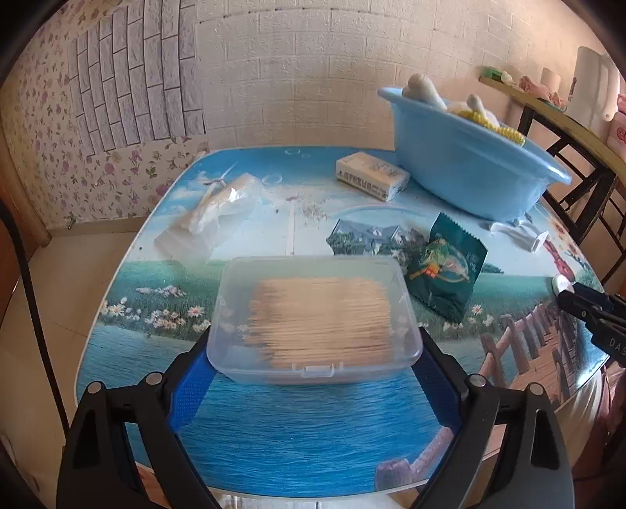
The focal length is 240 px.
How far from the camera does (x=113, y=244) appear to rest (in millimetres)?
902

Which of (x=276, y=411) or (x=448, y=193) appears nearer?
(x=276, y=411)

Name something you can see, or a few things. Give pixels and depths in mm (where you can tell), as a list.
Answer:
- picture-printed table (297,426): 92 mm
- clear plastic bag (218,212)
- cream carton (371,176): 205 mm
- green snack packet (445,270): 144 mm

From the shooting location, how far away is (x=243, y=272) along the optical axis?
12.5 centimetres

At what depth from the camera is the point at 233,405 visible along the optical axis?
9.7 cm

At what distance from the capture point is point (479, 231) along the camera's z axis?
19.5 centimetres

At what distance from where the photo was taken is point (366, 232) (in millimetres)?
182

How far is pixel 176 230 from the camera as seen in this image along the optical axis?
7.15 inches

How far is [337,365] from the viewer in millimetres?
94

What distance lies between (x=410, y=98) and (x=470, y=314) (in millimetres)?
180

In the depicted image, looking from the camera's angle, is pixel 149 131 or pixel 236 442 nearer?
pixel 236 442

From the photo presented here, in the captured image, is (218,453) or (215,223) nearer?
(218,453)

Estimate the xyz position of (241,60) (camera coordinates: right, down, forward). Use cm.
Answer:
(-21.0, -57.5, 48.3)

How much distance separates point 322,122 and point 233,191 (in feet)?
2.001

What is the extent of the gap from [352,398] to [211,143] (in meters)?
0.832

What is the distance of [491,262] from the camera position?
0.547 feet

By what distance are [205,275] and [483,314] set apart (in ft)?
0.628

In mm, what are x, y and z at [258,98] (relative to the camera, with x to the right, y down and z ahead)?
(-168, -487, 582)
